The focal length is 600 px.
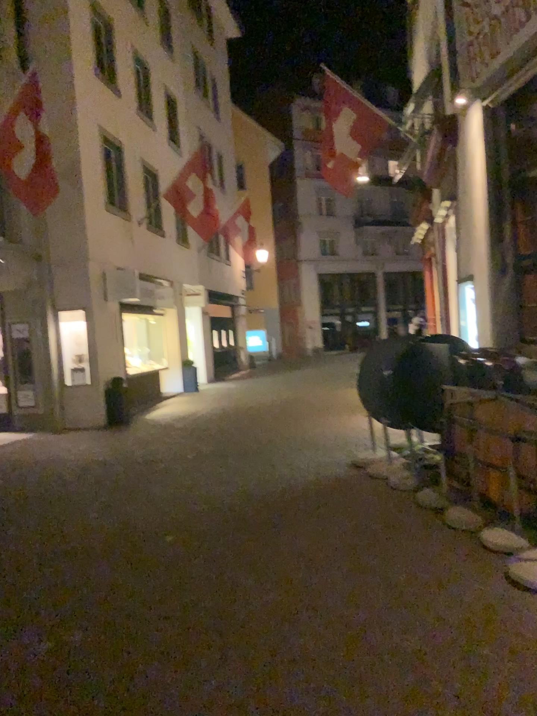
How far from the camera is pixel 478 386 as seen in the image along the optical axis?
4492 mm

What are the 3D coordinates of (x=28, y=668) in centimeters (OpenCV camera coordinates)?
(-116, 155, 290)

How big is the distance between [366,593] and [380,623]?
32cm

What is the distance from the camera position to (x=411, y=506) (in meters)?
4.38

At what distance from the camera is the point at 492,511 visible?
386cm

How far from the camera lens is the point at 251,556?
385 cm

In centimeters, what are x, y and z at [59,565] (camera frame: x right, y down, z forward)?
(-146, 150, 416)

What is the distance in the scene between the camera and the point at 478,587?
307cm

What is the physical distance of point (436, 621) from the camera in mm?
2803

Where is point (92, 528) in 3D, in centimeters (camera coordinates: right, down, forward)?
(-143, 146, 487)

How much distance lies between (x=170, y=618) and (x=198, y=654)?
42 centimetres

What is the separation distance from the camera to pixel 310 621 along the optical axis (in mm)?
2959

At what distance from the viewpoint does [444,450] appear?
4.75 m

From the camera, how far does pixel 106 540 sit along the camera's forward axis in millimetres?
4559
